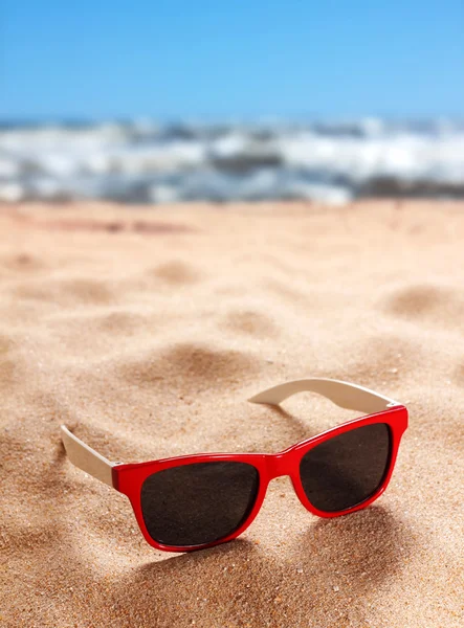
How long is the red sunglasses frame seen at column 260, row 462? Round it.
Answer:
14 centimetres end to end.
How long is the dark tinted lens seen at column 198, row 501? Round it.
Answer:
5 centimetres end to end.
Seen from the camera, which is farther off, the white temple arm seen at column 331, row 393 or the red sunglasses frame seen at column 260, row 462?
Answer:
The white temple arm.
